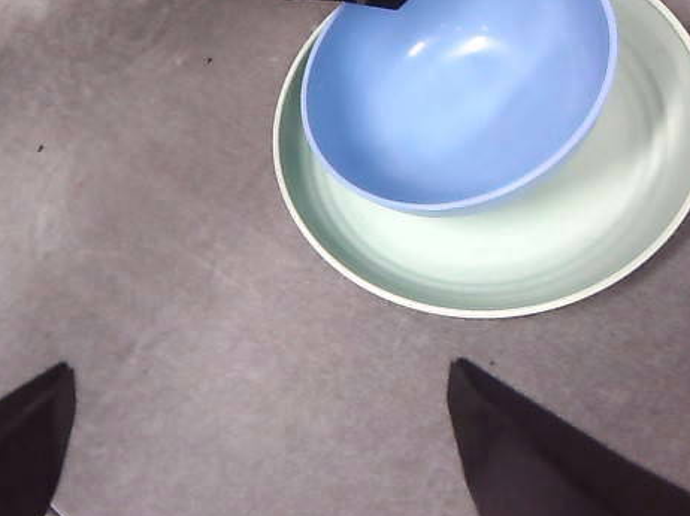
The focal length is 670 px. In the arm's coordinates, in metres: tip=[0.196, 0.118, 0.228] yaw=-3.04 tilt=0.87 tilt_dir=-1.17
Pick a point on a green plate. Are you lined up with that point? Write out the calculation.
Green plate: at (550, 246)
Where the gripper would land if lowered vertically: (412, 480)
Error right in the image ≈ 0.074 m
Error up in the image ≈ 0.100 m
Image right, in the arm's axes = (cos(yaw), sin(yaw)) = (cos(-3.04), sin(-3.04)) = (-0.995, -0.101)
Image up, in the arm's axes = (-sin(yaw), cos(yaw)) = (0.101, -0.995)
Move = error right × image right + error up × image up = 0.074 × (-0.995, -0.101) + 0.100 × (0.101, -0.995) = (-0.064, -0.107) m
Target = tip + move = (0.196, 0.118) + (-0.064, -0.107) = (0.132, 0.011) m
Distance to move = √((-0.064)² + (-0.107)²) = 0.125 m
Lined up (within 0.02 m)? 0.125 ≥ 0.02, so no
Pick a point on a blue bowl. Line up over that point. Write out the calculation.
Blue bowl: at (447, 100)
Where the gripper would land if lowered vertically: (412, 480)
Error right in the image ≈ 0.036 m
Error up in the image ≈ 0.186 m
Image right, in the arm's axes = (cos(yaw), sin(yaw)) = (cos(-3.04), sin(-3.04)) = (-0.995, -0.101)
Image up, in the arm's axes = (-sin(yaw), cos(yaw)) = (0.101, -0.995)
Move = error right × image right + error up × image up = 0.036 × (-0.995, -0.101) + 0.186 × (0.101, -0.995) = (-0.017, -0.189) m
Target = tip + move = (0.196, 0.118) + (-0.017, -0.189) = (0.179, -0.071) m
Distance to move = √((-0.017)² + (-0.189)²) = 0.190 m
Lined up to begin with (within 0.02 m)? 0.190 ≥ 0.02, so no
